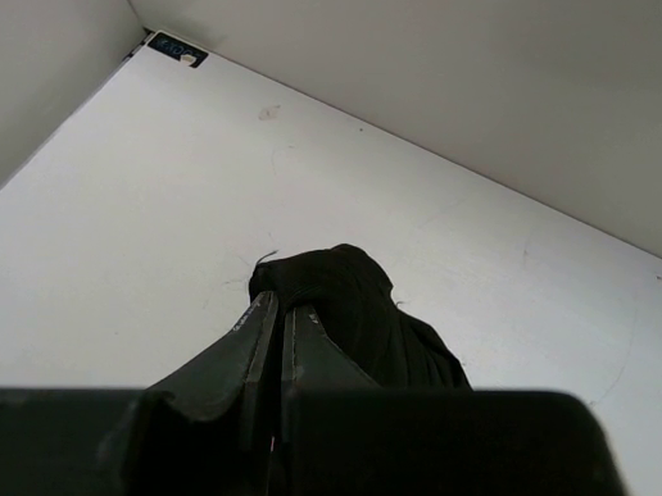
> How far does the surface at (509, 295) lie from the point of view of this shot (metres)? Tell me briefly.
About 0.568m from the camera.
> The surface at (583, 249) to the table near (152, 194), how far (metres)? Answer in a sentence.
It comes to 0.550m.
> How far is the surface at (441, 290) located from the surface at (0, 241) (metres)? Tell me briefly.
About 0.601m apart.
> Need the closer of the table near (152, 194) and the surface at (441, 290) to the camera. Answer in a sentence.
I'd say the surface at (441, 290).
